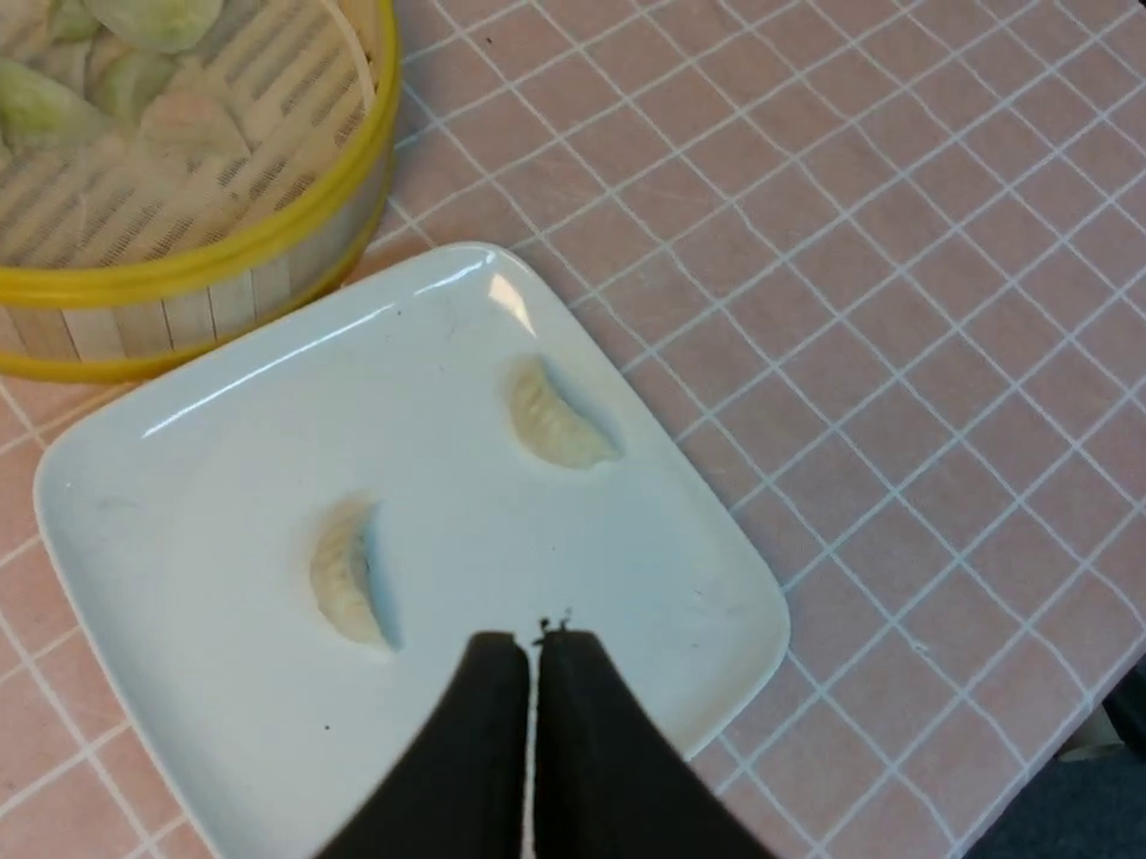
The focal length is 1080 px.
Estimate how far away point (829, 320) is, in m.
0.533
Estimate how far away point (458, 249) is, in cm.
47.9
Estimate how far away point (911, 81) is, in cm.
61.5
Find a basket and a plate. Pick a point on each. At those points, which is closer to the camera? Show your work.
Basket: at (65, 320), depth: about 40.5 cm
Plate: at (342, 407), depth: about 45.8 cm
Compare the depths: 40.5 < 45.8
Answer: basket
